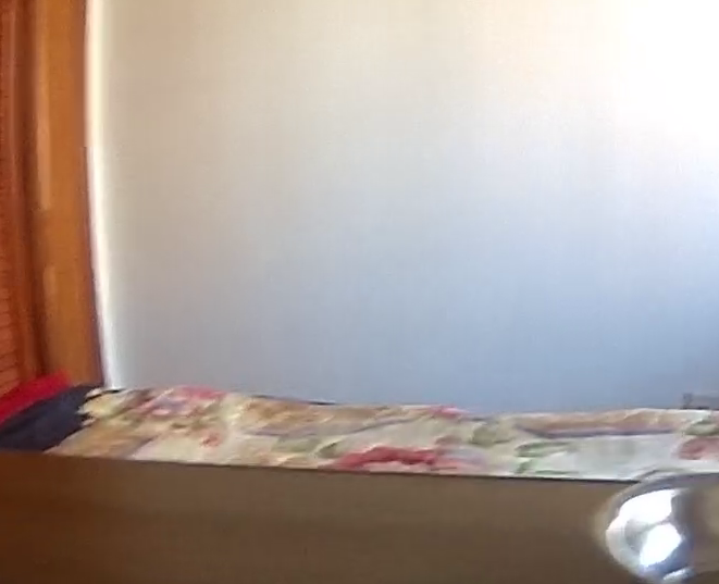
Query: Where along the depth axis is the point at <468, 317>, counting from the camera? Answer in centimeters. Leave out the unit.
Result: 216.5
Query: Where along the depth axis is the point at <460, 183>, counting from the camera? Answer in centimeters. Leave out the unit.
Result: 213.1
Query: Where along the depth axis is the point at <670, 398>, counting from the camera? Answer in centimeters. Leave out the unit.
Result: 201.6
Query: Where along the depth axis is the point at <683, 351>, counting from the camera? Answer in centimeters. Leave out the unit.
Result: 199.3
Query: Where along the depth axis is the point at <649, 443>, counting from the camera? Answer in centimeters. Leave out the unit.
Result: 125.0
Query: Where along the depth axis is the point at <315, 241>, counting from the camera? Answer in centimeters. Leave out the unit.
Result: 227.7
